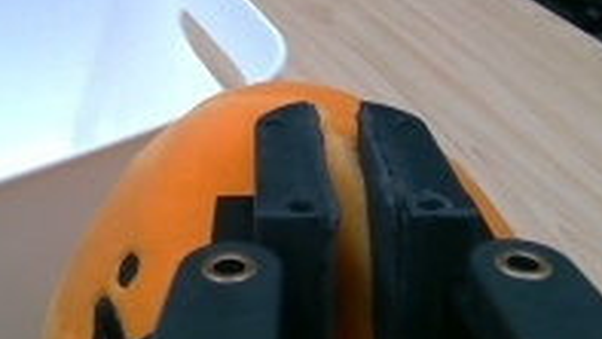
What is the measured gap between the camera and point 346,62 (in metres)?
0.504

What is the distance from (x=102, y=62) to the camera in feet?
1.254

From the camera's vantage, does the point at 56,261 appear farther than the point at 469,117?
No

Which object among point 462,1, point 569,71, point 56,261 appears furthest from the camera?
point 462,1

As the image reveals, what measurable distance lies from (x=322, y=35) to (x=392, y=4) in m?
0.084

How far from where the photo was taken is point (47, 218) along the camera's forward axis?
212mm

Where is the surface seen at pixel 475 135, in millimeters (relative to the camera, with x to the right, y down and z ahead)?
(116, -23, 447)

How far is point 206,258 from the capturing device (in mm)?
71

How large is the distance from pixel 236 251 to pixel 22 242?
0.541 ft

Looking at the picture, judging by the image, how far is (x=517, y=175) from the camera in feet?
1.383

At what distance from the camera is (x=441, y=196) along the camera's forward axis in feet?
0.263

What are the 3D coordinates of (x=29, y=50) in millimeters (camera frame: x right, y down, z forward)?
(-151, -66, 359)

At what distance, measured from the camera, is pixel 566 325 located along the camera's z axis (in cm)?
6.3

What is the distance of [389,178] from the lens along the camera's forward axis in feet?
0.282

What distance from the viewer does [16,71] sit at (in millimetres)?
363

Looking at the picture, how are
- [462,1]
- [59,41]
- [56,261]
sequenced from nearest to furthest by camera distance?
[56,261] < [59,41] < [462,1]

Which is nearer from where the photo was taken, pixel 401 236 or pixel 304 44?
pixel 401 236

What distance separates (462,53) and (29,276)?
0.388 meters

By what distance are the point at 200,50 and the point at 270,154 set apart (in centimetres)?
25.0

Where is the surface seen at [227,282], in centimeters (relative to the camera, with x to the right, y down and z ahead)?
(-0.7, 1.1, 6.8)

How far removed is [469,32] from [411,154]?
0.483 m

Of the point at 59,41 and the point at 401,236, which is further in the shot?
the point at 59,41

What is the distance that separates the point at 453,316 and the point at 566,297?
0.015 m
